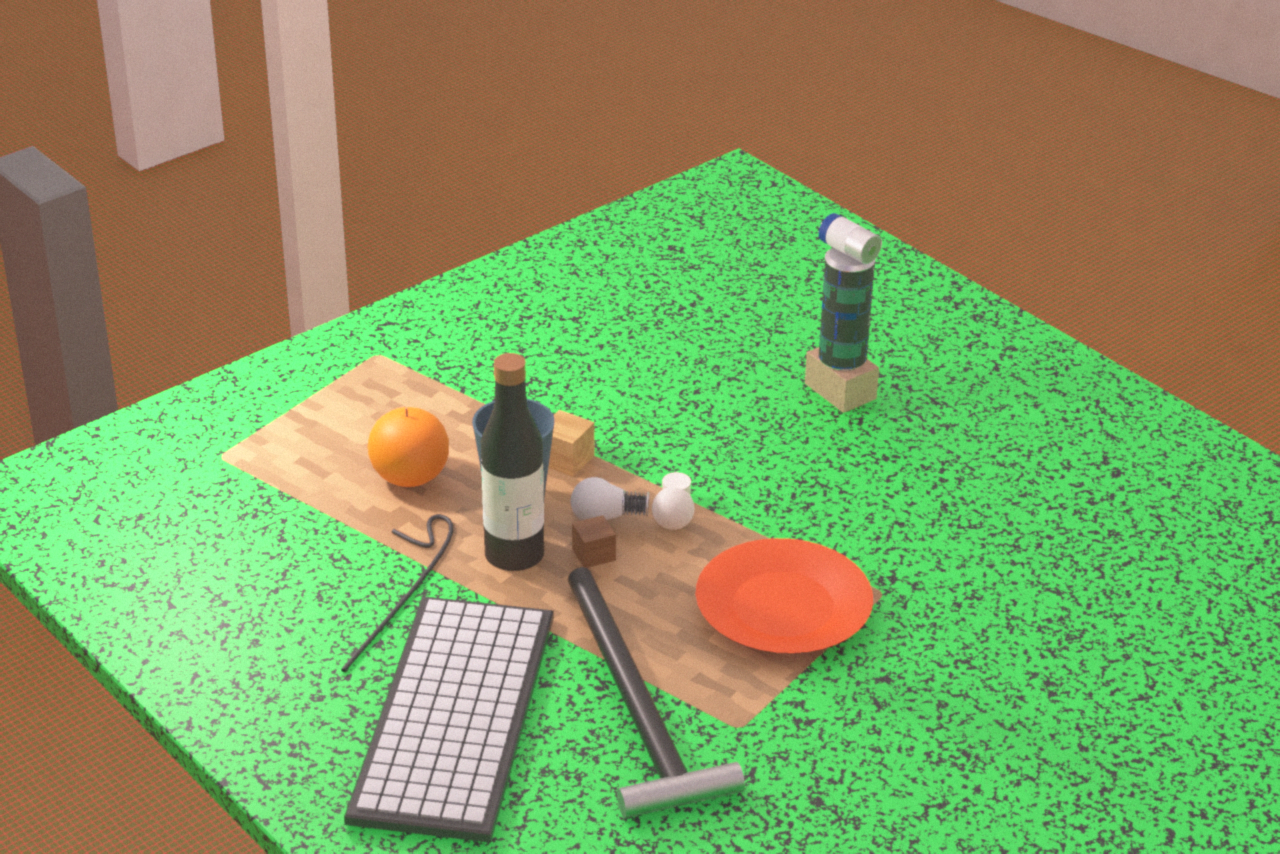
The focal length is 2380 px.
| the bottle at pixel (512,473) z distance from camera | 8 feet |
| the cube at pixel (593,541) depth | 8 feet |
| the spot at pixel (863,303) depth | 8 feet |
